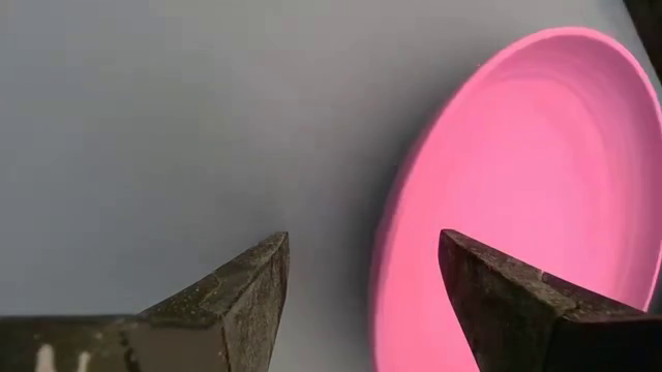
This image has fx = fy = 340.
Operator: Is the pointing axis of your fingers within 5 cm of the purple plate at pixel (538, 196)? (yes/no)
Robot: No
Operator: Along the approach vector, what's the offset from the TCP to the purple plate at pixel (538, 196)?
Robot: About 61 mm, forward only.
